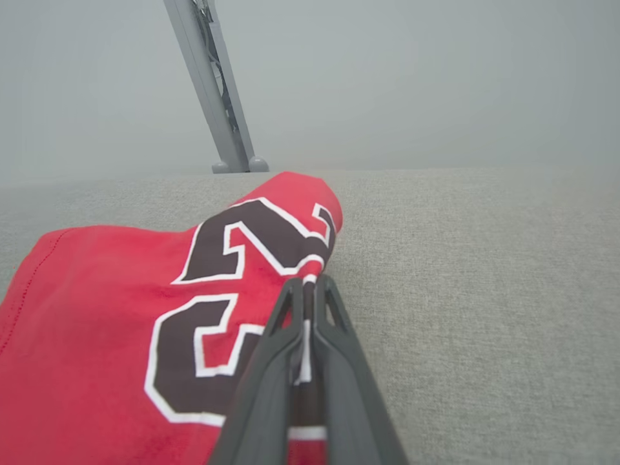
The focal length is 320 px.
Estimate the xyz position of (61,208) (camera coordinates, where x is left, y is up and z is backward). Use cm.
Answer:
(25.4, 2.4, -31.8)

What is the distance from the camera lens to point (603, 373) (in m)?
0.130

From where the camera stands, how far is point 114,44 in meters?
0.538

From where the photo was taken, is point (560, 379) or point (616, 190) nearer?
point (560, 379)

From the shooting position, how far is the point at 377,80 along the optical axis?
0.504 meters

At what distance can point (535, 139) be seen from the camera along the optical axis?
0.501 m

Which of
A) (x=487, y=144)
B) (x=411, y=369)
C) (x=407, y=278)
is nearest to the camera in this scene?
(x=411, y=369)

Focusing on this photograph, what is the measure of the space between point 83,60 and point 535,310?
2.423 feet

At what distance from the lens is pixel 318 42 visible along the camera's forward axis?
0.491m

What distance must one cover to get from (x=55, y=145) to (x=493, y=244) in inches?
33.73

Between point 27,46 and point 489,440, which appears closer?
point 489,440

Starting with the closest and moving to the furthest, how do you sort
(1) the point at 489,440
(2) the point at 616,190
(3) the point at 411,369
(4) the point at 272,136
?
(1) the point at 489,440, (3) the point at 411,369, (2) the point at 616,190, (4) the point at 272,136

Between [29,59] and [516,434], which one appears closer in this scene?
[516,434]

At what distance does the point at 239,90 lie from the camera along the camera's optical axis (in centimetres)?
56.2

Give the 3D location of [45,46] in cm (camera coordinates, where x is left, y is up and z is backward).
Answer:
(46.7, 32.8, -55.7)

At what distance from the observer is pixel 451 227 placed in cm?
22.0

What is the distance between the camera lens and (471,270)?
18.6 centimetres

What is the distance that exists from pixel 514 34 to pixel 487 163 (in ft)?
0.603

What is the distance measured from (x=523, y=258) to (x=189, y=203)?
0.860 ft

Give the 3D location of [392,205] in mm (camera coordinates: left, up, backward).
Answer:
(-64, 21, -252)

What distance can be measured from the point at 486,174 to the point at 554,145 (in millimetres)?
329

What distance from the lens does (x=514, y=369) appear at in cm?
13.6

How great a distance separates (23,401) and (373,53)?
53.5 cm
